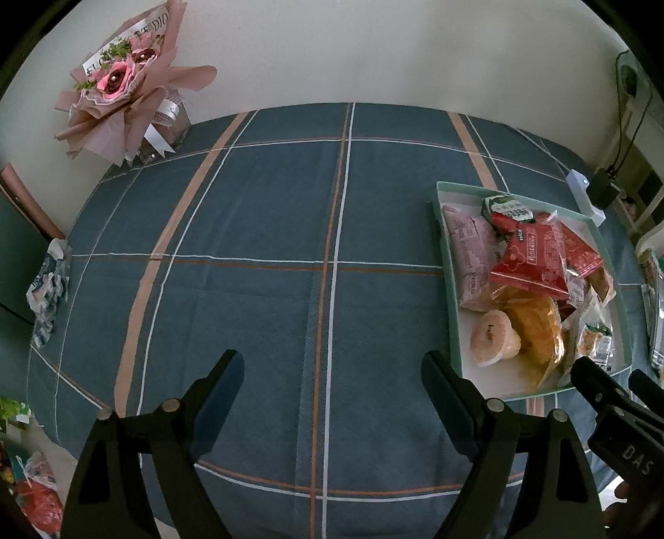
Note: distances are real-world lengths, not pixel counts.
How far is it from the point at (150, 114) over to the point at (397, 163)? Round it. About 38 cm
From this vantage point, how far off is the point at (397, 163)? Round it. About 30 cm
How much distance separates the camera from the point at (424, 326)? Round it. About 21 cm
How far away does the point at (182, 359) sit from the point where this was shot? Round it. About 21 cm
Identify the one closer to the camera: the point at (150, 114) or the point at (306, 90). The point at (150, 114)
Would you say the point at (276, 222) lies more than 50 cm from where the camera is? No
